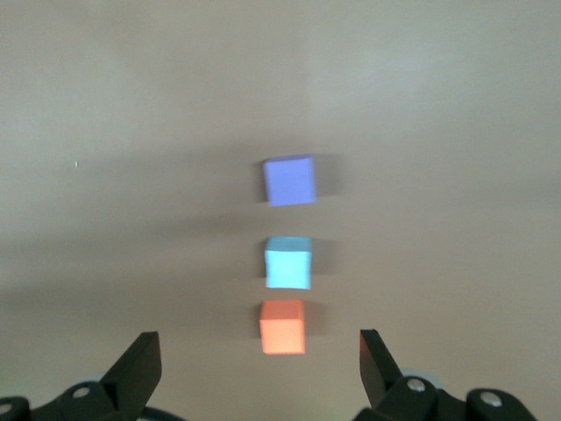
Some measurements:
Robot, how far forward along the gripper's axis is the purple block near (289, 181) from your fingertips (m)? Leave out the unit.
0.297
What left-right and up-down translation of the end effector aligns it with the purple block near (289, 181), leaving depth alone (m)? Leave out the unit. Positive means right and up.
0.023, 0.067
Am I to the right of the orange block near (282, 327), meaning I should slide left?
nope
Are the gripper and the blue block near (289, 263) aligned to within 0.03 metres?
nope
